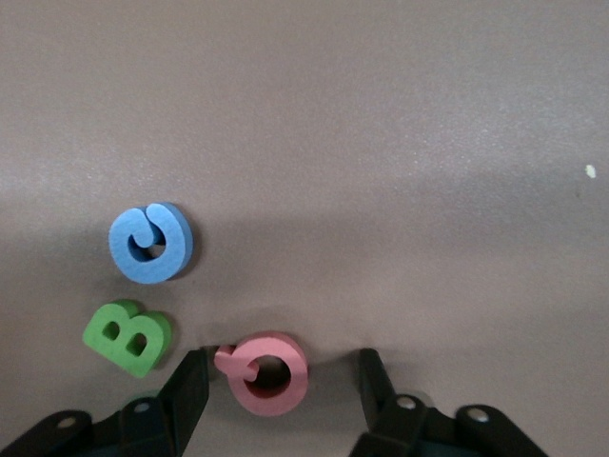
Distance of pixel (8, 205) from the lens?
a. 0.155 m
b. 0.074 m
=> a
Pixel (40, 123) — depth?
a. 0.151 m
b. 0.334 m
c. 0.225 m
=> a
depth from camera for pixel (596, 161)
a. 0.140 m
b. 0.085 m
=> a
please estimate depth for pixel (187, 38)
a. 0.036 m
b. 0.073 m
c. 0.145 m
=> c
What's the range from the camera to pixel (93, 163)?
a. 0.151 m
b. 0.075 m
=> a
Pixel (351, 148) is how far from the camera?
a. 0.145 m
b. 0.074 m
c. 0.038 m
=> a
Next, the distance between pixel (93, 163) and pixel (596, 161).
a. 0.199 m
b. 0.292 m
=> a
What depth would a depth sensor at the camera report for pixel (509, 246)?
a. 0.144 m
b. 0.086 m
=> a
